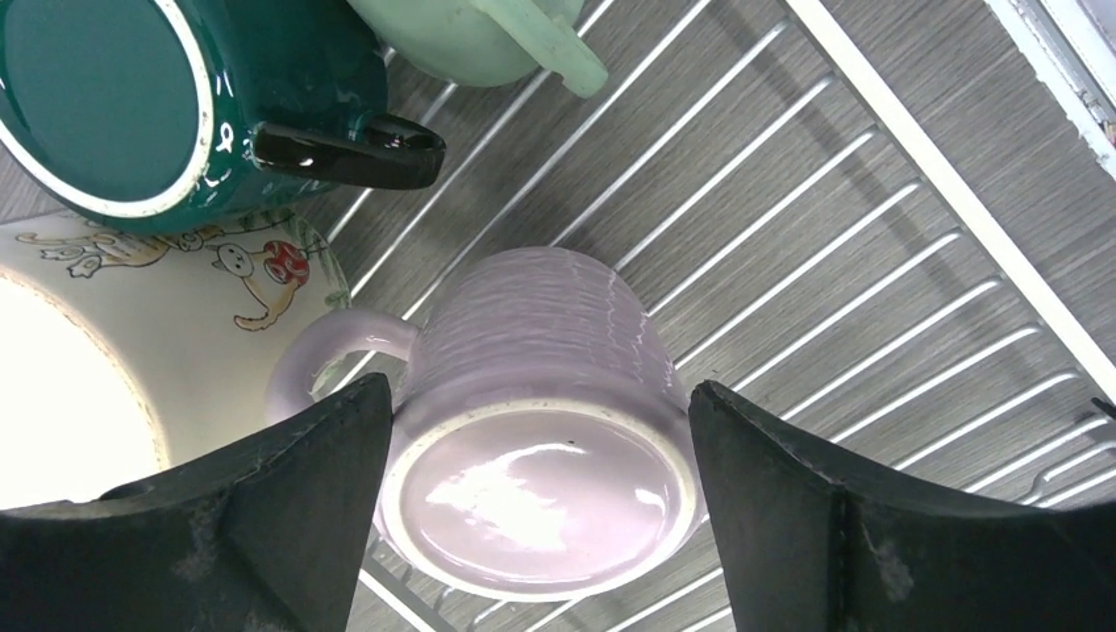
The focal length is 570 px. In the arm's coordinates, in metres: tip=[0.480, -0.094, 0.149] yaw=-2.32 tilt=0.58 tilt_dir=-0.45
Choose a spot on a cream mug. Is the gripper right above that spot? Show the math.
Cream mug: pixel (153, 321)
Going straight down, the gripper lands at: (539, 392)
Offset right in the picture ≈ -0.110 m
Offset up in the picture ≈ 0.015 m
Picture right, in the arm's axes = (cos(yaw), sin(yaw)) = (cos(-2.32), sin(-2.32)) = (-0.681, -0.732)
Picture up, in the arm's axes = (-sin(yaw), cos(yaw)) = (0.732, -0.681)
Move = offset right * picture right + offset up * picture up = -0.110 * (-0.681, -0.732) + 0.015 * (0.732, -0.681) = (0.086, 0.070) m
Target = tip + move = (0.480, -0.094) + (0.086, 0.070) = (0.566, -0.024) m
Distance to move = sqrt(0.086^2 + 0.070^2) = 0.111 m
Lined up (within 0.02 m)? 0.111 >= 0.02, so no
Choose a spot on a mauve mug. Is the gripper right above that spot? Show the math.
Mauve mug: pixel (540, 493)
Going straight down, the gripper lands at: (539, 392)
Offset right in the picture ≈ 0.002 m
Offset up in the picture ≈ -0.023 m
Picture right, in the arm's axes = (cos(yaw), sin(yaw)) = (cos(-2.32), sin(-2.32)) = (-0.681, -0.732)
Picture up, in the arm's axes = (-sin(yaw), cos(yaw)) = (0.732, -0.681)
Move = offset right * picture right + offset up * picture up = 0.002 * (-0.681, -0.732) + (-0.023) * (0.732, -0.681) = (-0.018, 0.014) m
Target = tip + move = (0.480, -0.094) + (-0.018, 0.014) = (0.462, -0.080) m
Distance to move = sqrt((-0.018)^2 + 0.014^2) = 0.023 m
Lined up (within 0.02 m)? 0.023 >= 0.02, so no
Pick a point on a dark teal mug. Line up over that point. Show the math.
Dark teal mug: pixel (191, 108)
Going straight down, the gripper lands at: (539, 392)
Offset right in the picture ≈ -0.089 m
Offset up in the picture ≈ 0.071 m
Picture right, in the arm's axes = (cos(yaw), sin(yaw)) = (cos(-2.32), sin(-2.32)) = (-0.681, -0.732)
Picture up, in the arm's axes = (-sin(yaw), cos(yaw)) = (0.732, -0.681)
Move = offset right * picture right + offset up * picture up = -0.089 * (-0.681, -0.732) + 0.071 * (0.732, -0.681) = (0.113, 0.017) m
Target = tip + move = (0.480, -0.094) + (0.113, 0.017) = (0.593, -0.077) m
Distance to move = sqrt(0.113^2 + 0.017^2) = 0.114 m
Lined up before moving (within 0.02 m)? 0.114 >= 0.02, so no
